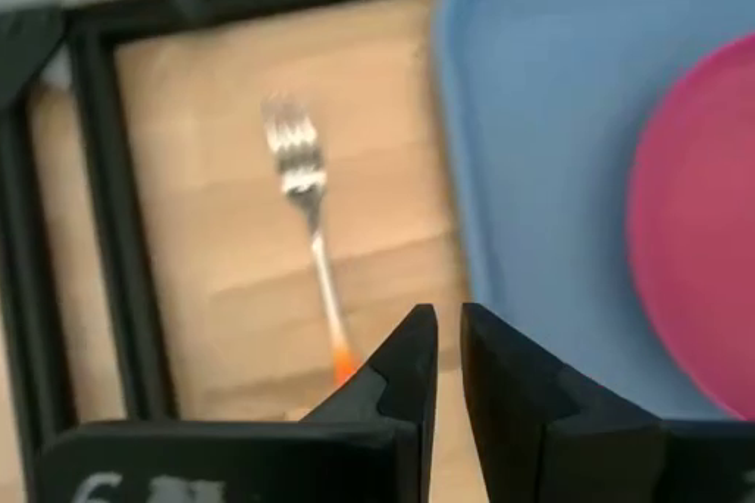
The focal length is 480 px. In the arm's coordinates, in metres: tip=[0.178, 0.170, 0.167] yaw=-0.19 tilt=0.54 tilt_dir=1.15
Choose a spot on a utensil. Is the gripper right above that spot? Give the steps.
Utensil: at (293, 141)
Going straight down, the gripper lands at: (377, 327)
Offset right in the picture: about -0.050 m
Offset up in the picture: about 0.105 m
Picture right, in the arm's axes = (cos(yaw), sin(yaw)) = (cos(-0.19), sin(-0.19)) = (0.982, -0.189)
Picture up, in the arm's axes = (-sin(yaw), cos(yaw)) = (0.189, 0.982)
Move = offset right * picture right + offset up * picture up = -0.050 * (0.982, -0.189) + 0.105 * (0.189, 0.982) = (-0.029, 0.113) m
Goal = tip + move = (0.178, 0.170) + (-0.029, 0.113) = (0.149, 0.283) m
Distance to move = sqrt((-0.029)^2 + 0.113^2) = 0.117 m
Lined up (within 0.02 m)? 0.117 >= 0.02, so no
